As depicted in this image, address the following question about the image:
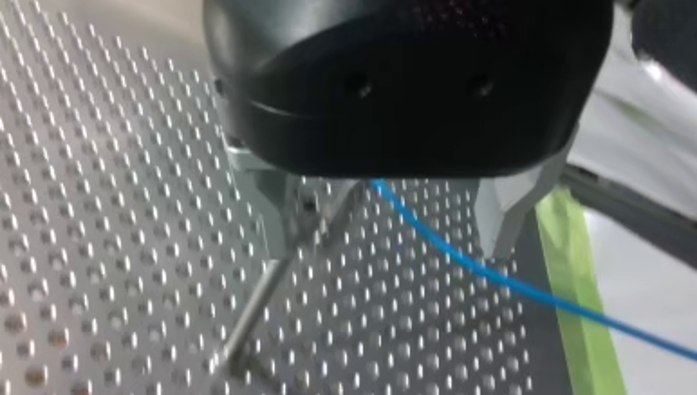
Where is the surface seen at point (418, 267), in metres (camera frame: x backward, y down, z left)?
(-0.387, 0.050, -0.049)

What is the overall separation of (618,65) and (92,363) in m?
0.909

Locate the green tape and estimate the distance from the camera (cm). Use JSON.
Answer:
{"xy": [582, 329], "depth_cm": 41.4}

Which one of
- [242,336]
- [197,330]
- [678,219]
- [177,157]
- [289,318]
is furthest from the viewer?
[678,219]

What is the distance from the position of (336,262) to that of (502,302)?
0.132 metres

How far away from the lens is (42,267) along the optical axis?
0.912ft

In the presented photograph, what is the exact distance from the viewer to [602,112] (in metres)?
0.711

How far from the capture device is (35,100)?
0.347 meters

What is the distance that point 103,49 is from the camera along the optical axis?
403mm

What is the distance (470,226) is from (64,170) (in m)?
0.293

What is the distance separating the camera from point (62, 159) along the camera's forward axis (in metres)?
0.326

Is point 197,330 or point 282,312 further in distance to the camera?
point 282,312

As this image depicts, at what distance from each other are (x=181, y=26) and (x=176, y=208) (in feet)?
0.639

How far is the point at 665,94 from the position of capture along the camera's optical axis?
912 mm

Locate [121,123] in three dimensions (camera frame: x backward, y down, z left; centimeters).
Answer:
(-36.4, -4.9, 14.9)

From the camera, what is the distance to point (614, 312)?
44.4 centimetres

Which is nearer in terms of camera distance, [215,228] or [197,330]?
[197,330]

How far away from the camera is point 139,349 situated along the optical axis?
271 millimetres
